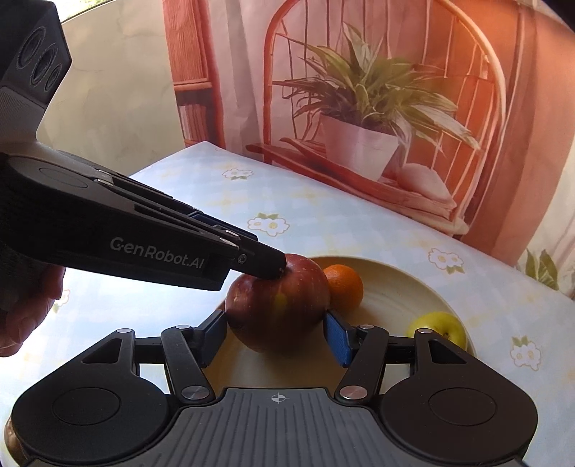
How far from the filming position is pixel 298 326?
133 millimetres

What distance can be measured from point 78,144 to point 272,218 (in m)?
0.916

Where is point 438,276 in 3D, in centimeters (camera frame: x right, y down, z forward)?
(16.1, 2.6, 23.3)

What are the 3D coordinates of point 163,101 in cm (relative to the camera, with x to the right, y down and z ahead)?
(-38.8, -51.4, 76.0)

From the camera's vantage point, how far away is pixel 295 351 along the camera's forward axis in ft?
0.604

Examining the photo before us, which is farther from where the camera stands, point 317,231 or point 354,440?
point 317,231

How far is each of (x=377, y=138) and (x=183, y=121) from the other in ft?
1.752

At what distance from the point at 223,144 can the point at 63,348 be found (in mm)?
545

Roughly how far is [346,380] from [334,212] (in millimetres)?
271

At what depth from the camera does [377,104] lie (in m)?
0.332

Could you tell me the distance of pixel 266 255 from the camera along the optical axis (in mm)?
128

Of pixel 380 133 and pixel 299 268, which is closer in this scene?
pixel 299 268

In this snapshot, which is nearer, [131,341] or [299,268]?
[131,341]

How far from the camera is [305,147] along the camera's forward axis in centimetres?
47.7

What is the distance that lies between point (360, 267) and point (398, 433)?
181 millimetres

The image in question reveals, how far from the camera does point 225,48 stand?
42.2 centimetres

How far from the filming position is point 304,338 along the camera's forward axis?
5.52 inches

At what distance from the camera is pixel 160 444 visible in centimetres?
4.0

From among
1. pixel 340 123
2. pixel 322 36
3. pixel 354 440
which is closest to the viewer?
pixel 354 440

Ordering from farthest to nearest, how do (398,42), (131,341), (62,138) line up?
(62,138)
(398,42)
(131,341)

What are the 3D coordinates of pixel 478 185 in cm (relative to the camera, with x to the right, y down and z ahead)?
(29.0, -9.3, 29.7)

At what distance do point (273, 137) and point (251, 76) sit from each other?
0.137 metres

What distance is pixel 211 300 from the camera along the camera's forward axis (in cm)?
22.6
